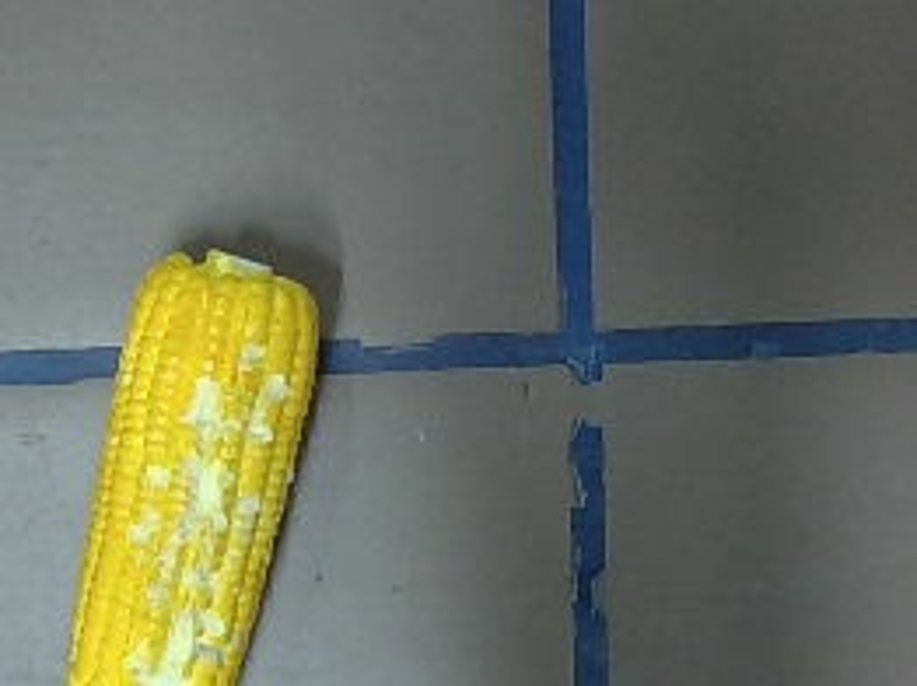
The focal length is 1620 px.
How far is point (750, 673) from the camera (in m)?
0.476
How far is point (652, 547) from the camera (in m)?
0.471
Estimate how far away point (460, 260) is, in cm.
46.1
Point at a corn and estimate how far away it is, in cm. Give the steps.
Pixel: (218, 362)
Edges: (86, 560), (260, 601)
Size in the image = √((260 - 86)² + (601 - 560)²) = 179 px
Actual size ≈ 4.7 cm
Depth = focal length · actual size / size in the image = 1620 · 4.7 / 179 = 42.5 cm
